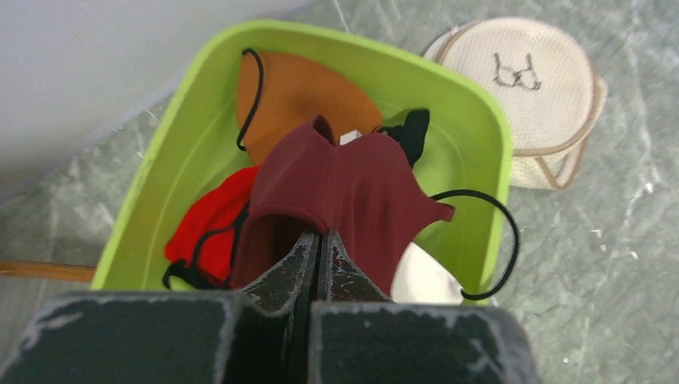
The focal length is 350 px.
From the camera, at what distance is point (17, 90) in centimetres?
26.5

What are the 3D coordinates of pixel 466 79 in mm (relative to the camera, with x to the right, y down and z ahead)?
(108, -96, 289)

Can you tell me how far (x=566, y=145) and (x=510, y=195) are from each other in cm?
6.8

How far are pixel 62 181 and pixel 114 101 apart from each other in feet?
0.325

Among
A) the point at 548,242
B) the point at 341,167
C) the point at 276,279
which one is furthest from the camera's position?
the point at 548,242

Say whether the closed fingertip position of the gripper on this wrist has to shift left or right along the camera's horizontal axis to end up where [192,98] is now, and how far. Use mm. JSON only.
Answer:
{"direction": "left", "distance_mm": 117}

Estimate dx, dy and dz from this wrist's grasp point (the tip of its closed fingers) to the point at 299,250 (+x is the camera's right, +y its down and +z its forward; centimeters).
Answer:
(-0.7, 0.1, -3.9)

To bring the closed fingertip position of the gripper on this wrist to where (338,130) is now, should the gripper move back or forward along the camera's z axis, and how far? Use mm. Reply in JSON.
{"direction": "forward", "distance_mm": 172}

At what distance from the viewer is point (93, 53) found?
27.8 cm

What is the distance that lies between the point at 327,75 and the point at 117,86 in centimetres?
19.7

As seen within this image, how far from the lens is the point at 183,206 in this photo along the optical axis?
1.030 feet

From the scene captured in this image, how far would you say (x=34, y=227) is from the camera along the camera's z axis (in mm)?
336

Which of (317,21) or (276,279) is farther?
(317,21)

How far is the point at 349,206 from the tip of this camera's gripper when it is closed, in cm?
2.8

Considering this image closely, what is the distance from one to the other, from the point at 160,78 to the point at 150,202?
5.63 inches

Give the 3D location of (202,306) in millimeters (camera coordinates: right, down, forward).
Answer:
(-13, 11, 34)

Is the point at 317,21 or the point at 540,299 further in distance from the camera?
the point at 317,21

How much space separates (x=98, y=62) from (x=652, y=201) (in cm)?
54.7

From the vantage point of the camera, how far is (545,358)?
0.325 metres

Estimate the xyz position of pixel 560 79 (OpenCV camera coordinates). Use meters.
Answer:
(0.226, -0.116, 0.347)

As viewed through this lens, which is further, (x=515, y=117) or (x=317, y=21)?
(x=317, y=21)

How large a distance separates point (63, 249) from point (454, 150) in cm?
39.3

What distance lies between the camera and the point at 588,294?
33.7 cm

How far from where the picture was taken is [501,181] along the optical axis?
0.272 metres

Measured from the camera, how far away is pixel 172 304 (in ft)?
0.110

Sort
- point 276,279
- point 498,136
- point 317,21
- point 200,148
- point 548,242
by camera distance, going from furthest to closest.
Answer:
point 317,21
point 548,242
point 200,148
point 498,136
point 276,279

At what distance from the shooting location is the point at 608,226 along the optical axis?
350 millimetres
